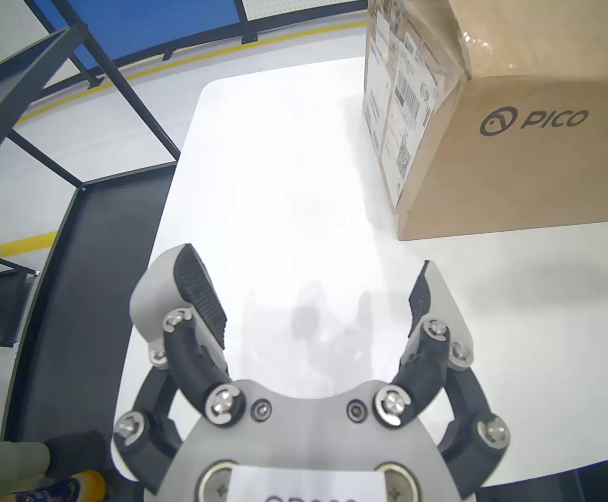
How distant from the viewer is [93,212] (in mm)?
616

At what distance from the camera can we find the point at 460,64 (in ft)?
0.326

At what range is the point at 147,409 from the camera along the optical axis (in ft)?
0.226

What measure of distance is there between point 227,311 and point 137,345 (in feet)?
0.324

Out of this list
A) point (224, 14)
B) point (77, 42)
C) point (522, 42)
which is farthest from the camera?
point (224, 14)

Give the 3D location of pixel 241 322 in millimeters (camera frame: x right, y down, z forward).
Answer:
(-62, 72, 227)

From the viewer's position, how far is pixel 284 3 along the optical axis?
159.1 centimetres

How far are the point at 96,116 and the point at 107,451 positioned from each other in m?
2.125

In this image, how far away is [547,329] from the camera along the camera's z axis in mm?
182

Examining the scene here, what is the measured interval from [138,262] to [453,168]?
2.007 feet

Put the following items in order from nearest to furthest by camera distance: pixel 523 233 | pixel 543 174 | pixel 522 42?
1. pixel 522 42
2. pixel 543 174
3. pixel 523 233

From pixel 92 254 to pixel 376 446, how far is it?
746 millimetres

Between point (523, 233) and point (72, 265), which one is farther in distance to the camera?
point (72, 265)

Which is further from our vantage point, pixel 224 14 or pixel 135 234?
pixel 224 14

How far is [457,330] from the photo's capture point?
0.085 m

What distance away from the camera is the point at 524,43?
0.093 meters

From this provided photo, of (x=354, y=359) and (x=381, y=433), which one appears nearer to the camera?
(x=381, y=433)

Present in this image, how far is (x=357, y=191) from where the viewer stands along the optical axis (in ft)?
0.898

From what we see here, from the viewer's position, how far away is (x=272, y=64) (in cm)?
154.3

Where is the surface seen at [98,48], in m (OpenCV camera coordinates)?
(-0.372, -0.364, 0.375)

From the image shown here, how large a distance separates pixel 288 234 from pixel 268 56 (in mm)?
1944

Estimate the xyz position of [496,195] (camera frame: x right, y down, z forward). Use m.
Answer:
(0.151, -0.043, 0.169)

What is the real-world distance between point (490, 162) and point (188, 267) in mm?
186
